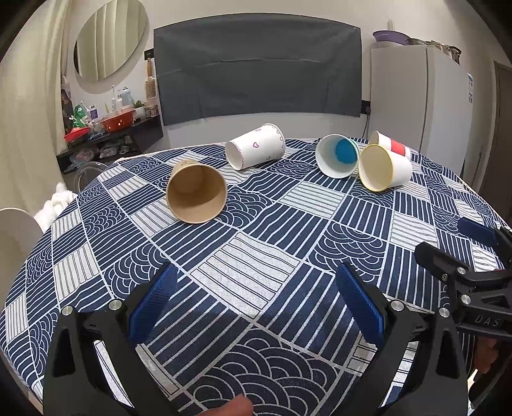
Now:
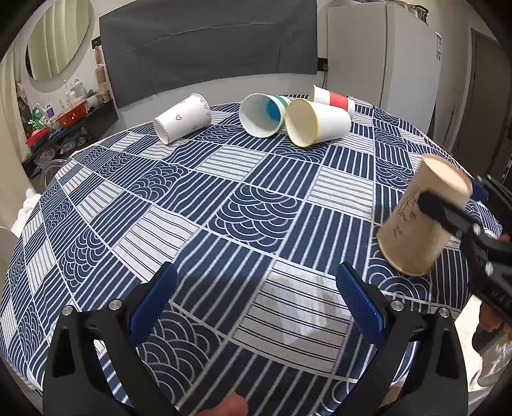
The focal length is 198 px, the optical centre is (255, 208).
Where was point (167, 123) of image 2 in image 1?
[244, 148]
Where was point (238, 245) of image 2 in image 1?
hidden
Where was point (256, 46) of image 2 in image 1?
[305, 83]
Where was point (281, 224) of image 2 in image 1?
[375, 262]
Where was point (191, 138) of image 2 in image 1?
[263, 168]
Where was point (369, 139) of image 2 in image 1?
[423, 187]
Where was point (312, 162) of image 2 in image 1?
[385, 207]
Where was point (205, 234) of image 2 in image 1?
[308, 268]
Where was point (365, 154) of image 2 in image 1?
[423, 201]
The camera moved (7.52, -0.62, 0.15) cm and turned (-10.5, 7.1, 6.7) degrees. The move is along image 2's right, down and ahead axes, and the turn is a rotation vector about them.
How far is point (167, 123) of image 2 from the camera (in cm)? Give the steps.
Match in image 1: (244, 148)
Lens distortion: too large to triangulate
Depth by eye ≈ 27.8 cm
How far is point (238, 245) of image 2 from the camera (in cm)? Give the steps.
Match in image 1: hidden, so can't triangulate
Depth by eye ≈ 16.6 cm
